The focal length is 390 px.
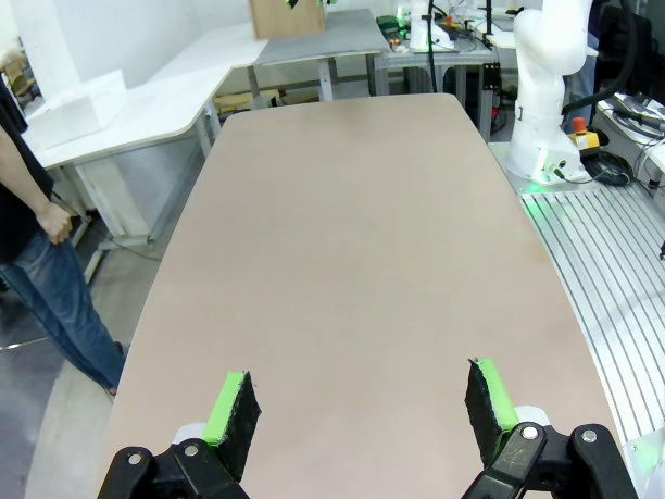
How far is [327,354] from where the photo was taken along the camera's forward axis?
1.505 ft

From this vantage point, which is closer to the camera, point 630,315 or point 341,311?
point 341,311

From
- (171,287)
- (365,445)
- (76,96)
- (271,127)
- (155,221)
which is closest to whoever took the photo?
(365,445)

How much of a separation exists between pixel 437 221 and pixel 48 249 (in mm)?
1007

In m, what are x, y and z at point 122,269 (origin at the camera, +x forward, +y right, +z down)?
(2.056, -1.215, 0.108)

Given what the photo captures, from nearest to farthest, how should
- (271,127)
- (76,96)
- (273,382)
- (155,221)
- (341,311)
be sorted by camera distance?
(273,382) → (341,311) → (271,127) → (76,96) → (155,221)

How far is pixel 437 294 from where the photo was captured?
50.4 centimetres

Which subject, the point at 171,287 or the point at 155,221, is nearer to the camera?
the point at 171,287

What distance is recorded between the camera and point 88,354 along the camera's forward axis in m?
1.171

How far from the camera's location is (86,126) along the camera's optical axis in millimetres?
1183

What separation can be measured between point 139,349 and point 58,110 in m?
1.148

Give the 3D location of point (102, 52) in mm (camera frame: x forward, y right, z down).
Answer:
(1728, -1267, -1095)

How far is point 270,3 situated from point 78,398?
7.547 feet

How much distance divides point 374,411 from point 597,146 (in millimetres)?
970

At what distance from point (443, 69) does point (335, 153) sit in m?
1.449

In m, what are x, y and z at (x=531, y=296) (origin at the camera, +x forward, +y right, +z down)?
(0.478, 0.266, 0.061)

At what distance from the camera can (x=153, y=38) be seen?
226.5cm

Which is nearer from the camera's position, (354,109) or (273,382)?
(273,382)

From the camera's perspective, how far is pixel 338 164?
756mm

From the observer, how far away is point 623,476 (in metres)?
0.062

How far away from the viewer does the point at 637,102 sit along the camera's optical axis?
3.059 ft

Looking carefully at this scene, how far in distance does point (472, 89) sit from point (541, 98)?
5.256 feet

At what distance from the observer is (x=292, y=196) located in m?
0.700
